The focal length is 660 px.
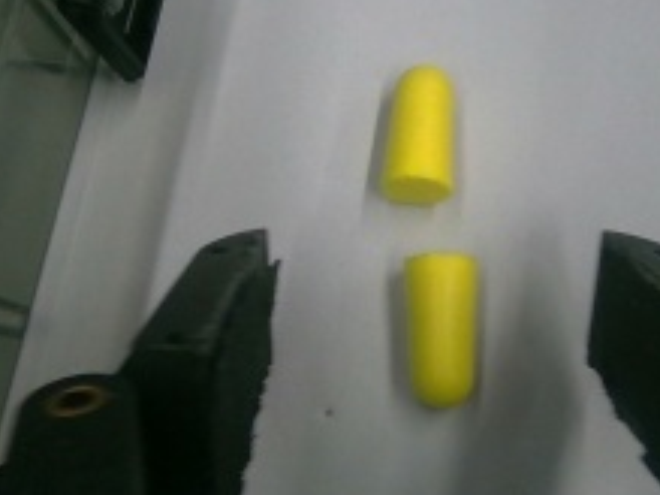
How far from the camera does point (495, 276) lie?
0.12 meters

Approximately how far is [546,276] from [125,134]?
0.08 meters

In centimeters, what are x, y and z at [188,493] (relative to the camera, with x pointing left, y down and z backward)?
(1.5, 2.6, -7.0)

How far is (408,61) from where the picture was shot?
0.416ft

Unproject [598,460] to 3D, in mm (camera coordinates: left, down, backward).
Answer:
(-46, 36, -109)

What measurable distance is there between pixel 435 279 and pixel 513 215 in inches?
0.99

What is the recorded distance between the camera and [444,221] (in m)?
0.12

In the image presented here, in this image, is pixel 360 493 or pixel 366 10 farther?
pixel 366 10

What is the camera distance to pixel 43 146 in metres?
0.11

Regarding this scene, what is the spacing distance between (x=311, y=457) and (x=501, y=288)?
0.04m

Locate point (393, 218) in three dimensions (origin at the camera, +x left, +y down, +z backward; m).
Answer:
(-0.012, -0.005, -0.120)

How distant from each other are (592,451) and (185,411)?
75 mm

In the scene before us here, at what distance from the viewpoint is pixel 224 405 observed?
0.07 m

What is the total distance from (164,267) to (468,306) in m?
0.05

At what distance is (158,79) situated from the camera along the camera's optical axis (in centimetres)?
12.8

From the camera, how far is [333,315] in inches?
4.57

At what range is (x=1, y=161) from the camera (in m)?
0.10

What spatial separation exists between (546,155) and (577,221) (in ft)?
0.05

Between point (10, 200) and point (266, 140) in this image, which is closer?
point (10, 200)

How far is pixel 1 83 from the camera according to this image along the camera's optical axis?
3.62 inches
